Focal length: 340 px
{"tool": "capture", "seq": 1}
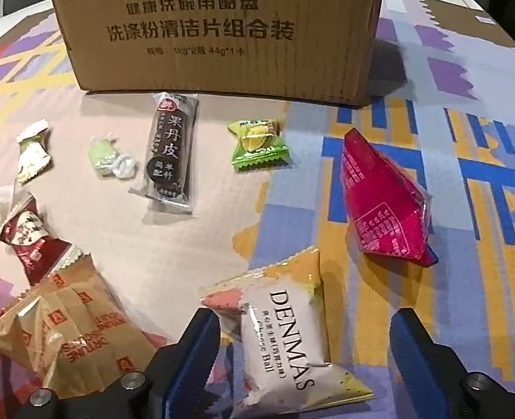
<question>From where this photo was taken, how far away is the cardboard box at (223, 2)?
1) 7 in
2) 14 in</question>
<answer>1</answer>
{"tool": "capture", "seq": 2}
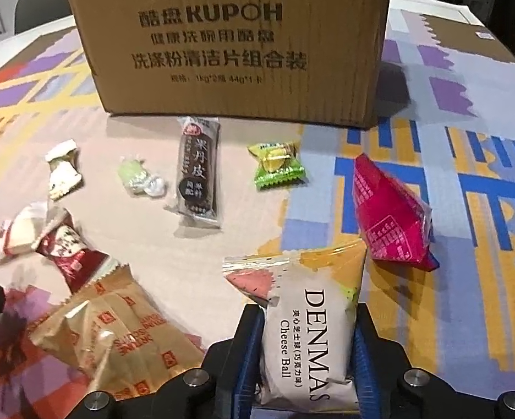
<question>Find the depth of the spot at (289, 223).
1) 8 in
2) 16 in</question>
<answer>1</answer>
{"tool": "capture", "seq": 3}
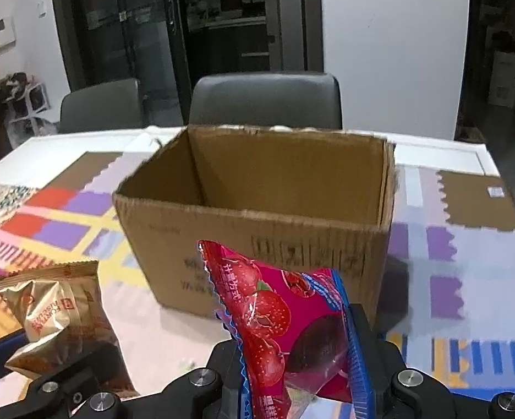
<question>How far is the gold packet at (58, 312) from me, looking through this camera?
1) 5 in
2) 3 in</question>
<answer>1</answer>
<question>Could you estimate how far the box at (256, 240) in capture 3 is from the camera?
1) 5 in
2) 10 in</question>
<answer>2</answer>
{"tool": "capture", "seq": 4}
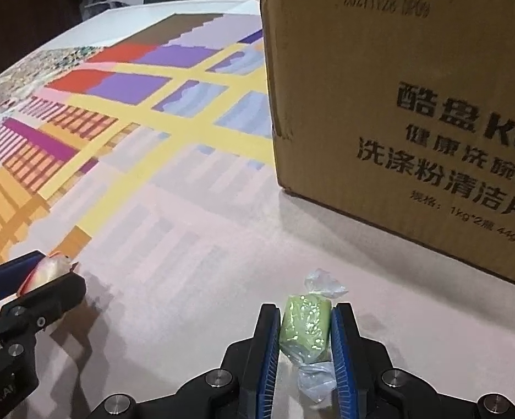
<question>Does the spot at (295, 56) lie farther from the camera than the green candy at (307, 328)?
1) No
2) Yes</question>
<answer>2</answer>
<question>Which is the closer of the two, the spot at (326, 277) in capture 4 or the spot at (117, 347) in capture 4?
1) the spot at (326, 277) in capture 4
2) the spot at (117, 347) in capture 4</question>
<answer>1</answer>
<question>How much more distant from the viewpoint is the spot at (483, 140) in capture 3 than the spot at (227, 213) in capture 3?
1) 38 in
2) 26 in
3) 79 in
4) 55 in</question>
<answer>4</answer>
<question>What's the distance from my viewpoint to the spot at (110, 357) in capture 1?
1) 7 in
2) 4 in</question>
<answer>2</answer>
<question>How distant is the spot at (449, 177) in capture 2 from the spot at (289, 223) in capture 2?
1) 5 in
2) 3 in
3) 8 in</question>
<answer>1</answer>
